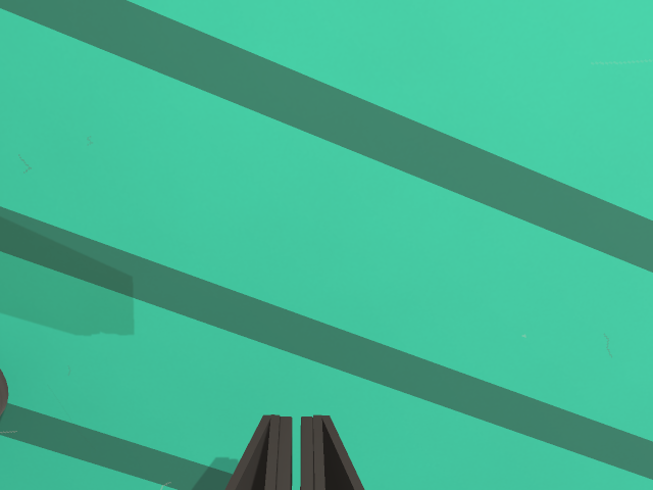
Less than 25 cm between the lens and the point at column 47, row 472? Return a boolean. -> True
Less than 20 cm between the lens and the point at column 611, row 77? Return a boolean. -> True
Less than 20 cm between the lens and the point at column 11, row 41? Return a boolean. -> True
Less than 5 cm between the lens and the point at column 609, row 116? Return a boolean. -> False
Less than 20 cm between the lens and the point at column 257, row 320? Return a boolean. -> True
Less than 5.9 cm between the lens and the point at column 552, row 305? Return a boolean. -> False
